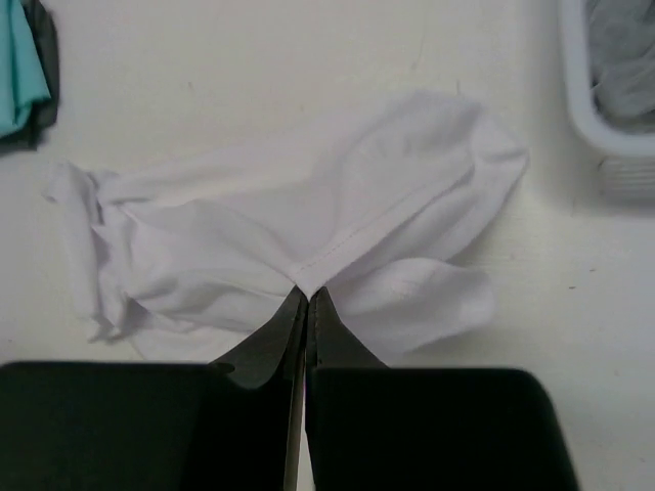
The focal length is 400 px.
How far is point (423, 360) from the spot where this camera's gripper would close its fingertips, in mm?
249

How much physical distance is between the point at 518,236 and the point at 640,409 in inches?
6.42

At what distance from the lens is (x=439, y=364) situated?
360mm

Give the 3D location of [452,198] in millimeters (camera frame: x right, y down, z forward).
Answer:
(105, -45, 338)

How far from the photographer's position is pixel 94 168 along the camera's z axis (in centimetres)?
51.1

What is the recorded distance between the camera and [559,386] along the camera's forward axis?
330 mm

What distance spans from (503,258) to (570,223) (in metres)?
0.063

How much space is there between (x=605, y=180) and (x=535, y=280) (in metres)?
0.103

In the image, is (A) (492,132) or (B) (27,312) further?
(B) (27,312)

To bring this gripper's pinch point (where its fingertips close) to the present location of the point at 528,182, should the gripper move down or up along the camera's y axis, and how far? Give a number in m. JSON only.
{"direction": "up", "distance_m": 0.078}

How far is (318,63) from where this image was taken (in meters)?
0.433

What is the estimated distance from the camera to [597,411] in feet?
1.051

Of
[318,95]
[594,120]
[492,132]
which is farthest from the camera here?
[318,95]

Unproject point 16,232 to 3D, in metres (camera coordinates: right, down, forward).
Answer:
(-0.426, -0.026, 0.542)

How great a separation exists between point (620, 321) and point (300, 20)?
0.434 metres

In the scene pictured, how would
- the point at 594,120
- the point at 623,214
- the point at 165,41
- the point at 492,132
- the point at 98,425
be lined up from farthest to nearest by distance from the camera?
1. the point at 165,41
2. the point at 492,132
3. the point at 623,214
4. the point at 594,120
5. the point at 98,425

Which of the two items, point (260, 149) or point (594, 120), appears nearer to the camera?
point (594, 120)

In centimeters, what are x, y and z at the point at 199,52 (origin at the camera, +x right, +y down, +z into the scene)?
(-15.7, -24.2, 48.3)

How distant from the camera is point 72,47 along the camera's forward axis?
55.0 centimetres

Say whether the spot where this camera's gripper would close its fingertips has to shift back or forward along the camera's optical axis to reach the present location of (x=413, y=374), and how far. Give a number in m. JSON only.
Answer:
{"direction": "back", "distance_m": 0.116}

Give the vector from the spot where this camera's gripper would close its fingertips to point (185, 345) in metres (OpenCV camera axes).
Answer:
(-0.154, 0.089, 0.301)

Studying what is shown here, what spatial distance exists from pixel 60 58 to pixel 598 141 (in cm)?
65.5

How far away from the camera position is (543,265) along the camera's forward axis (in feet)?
1.131

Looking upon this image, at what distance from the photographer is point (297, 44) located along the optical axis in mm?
444

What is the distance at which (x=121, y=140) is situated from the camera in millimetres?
504

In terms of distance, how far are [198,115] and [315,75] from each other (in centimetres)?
14.9

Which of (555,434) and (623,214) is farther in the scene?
(623,214)
